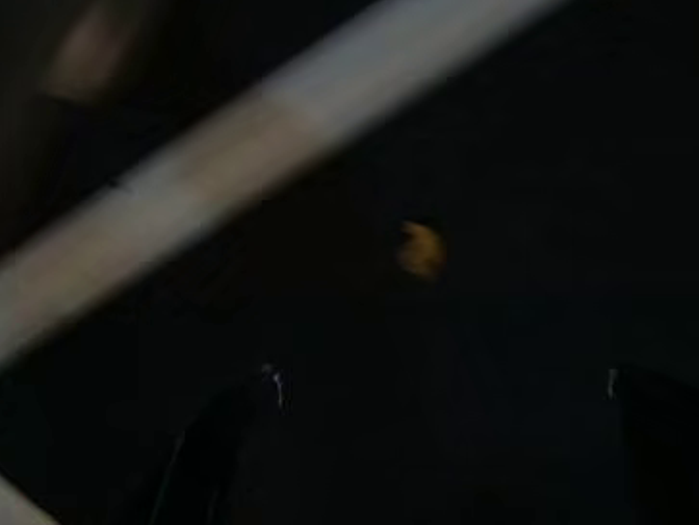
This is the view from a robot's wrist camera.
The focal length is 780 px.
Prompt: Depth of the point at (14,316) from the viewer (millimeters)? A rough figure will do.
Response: 447 mm

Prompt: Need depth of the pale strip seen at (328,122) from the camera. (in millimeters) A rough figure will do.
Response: 429 mm

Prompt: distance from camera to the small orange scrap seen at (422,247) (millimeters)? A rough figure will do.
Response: 451 mm

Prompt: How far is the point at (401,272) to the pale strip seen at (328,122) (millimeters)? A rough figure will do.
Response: 95 mm

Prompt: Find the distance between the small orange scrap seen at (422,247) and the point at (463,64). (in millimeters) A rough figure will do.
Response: 104 mm

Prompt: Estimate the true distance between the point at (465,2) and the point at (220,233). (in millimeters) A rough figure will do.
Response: 183 mm

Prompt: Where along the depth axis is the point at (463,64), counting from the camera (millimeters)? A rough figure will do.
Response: 425 mm

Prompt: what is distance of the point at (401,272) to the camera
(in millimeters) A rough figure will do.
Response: 454 mm

